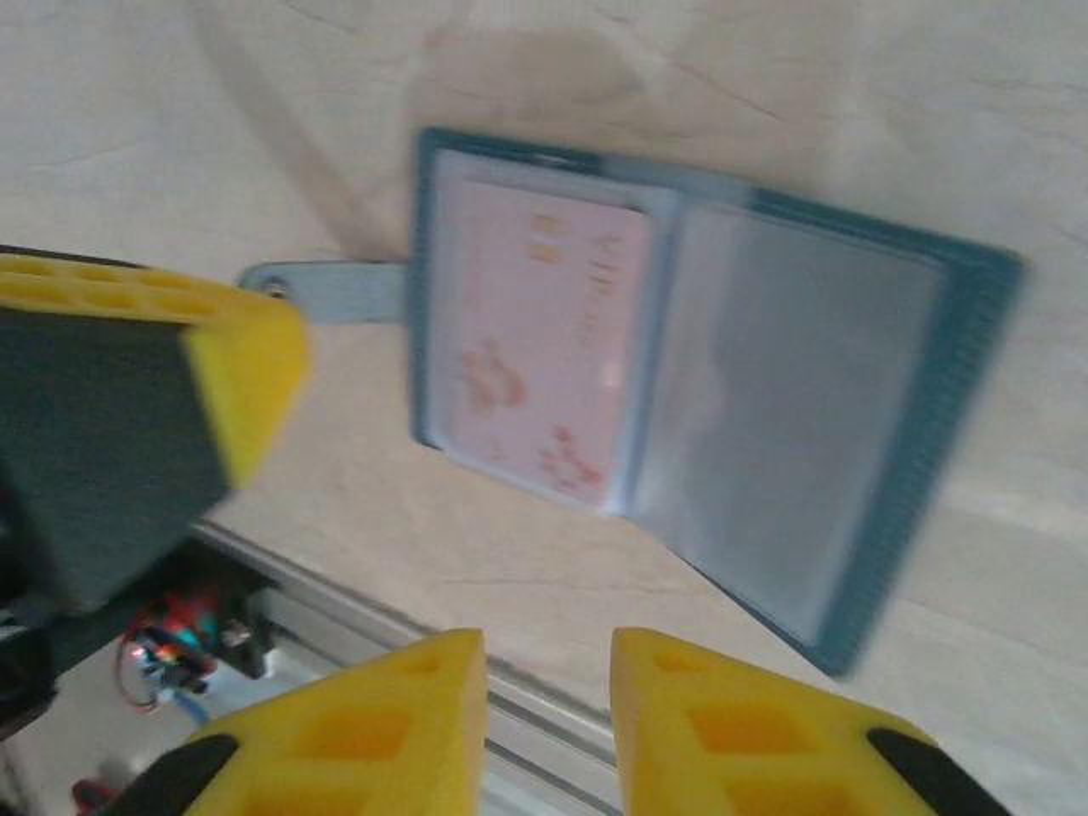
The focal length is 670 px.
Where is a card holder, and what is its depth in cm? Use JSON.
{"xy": [952, 340], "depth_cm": 12.9}
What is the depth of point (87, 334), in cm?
10.5
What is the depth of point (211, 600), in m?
0.348
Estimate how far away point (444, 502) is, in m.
0.247
